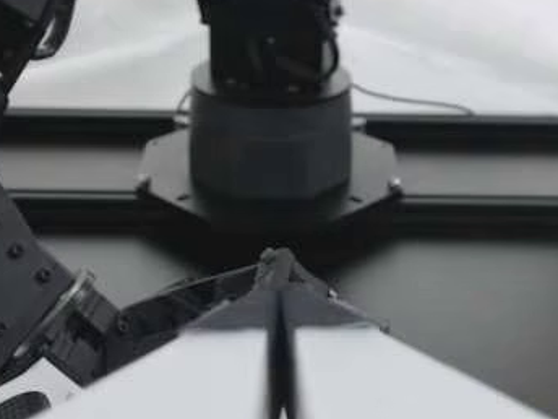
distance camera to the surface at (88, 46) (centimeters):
101.5
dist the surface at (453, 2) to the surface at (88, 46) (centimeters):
35.1
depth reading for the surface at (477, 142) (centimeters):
90.1
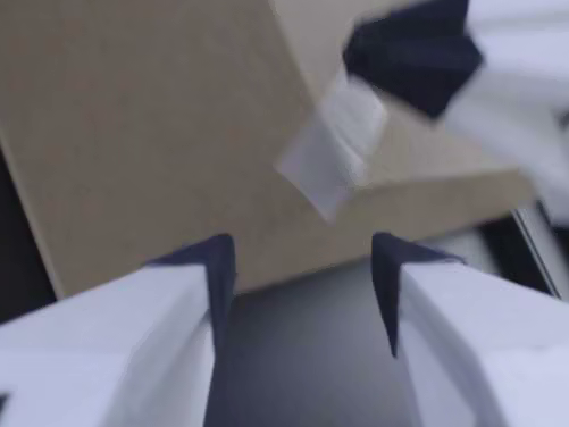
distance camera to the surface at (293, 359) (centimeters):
32.2
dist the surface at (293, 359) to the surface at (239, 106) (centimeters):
16.1
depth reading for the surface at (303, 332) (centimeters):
33.5
